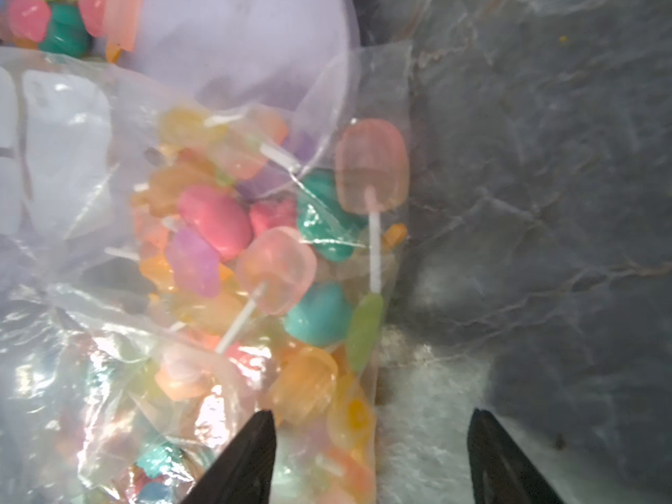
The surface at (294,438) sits 11.1 cm from the camera.
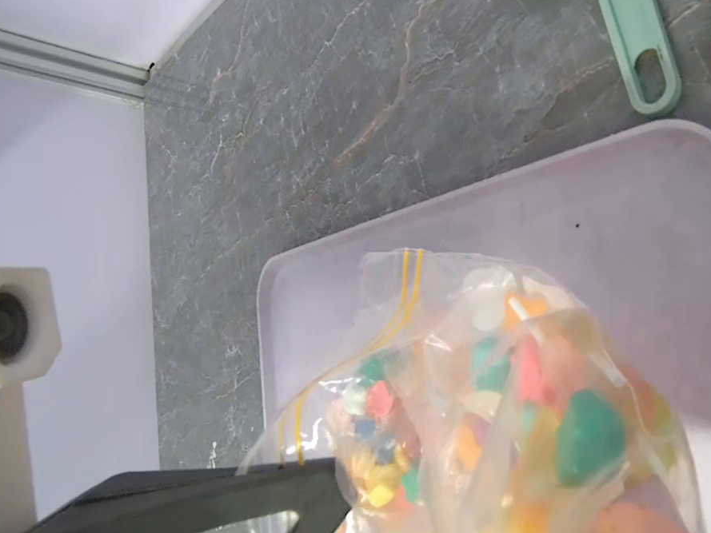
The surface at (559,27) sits 26.4 cm from the camera.
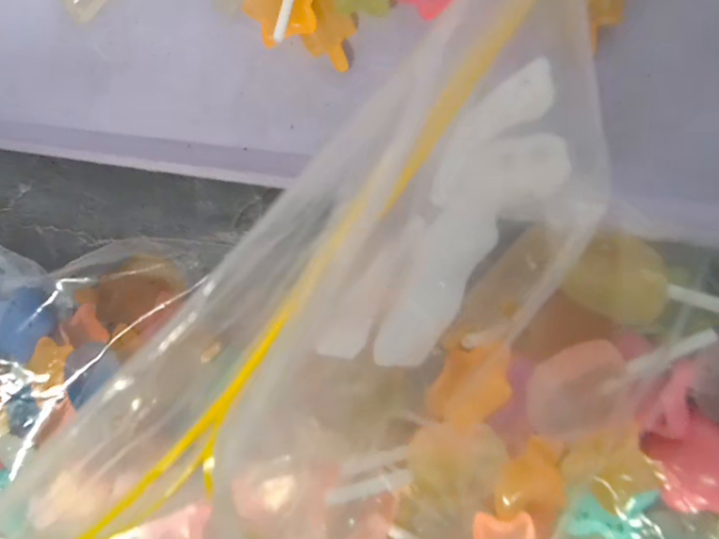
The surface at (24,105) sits 21.2 cm from the camera.
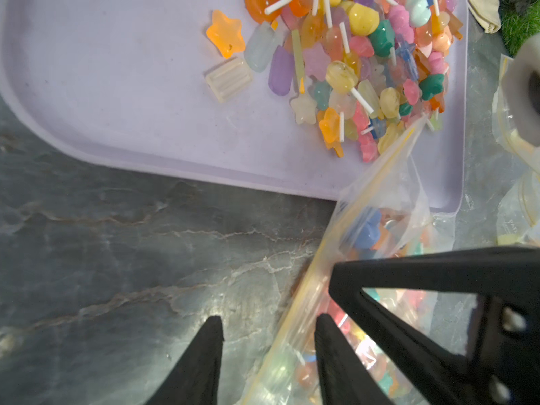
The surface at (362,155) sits 19.0 cm from the camera.
